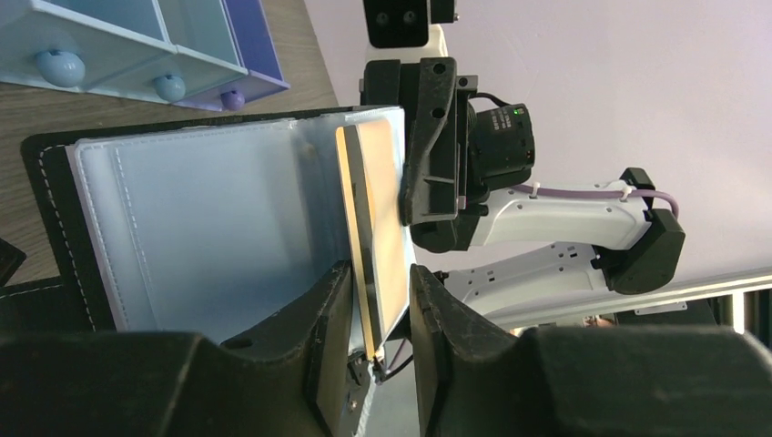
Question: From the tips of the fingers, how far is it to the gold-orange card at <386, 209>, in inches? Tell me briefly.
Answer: Something like 1.1 inches.

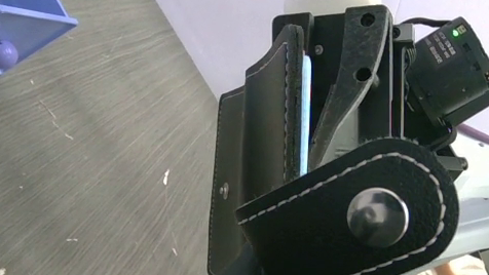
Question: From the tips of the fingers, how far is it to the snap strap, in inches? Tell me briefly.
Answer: Something like 3.2 inches.

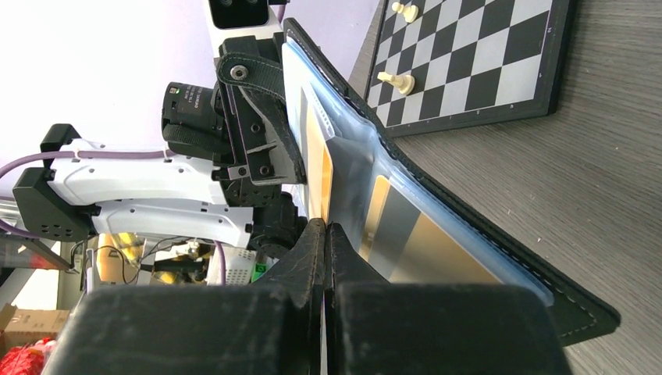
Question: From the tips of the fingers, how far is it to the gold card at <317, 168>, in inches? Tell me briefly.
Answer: Something like 1.0 inches.

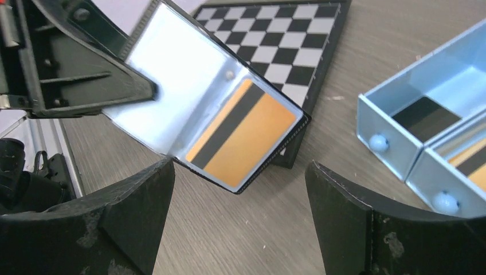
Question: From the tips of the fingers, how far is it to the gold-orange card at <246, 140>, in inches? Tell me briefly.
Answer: Something like 2.3 inches.

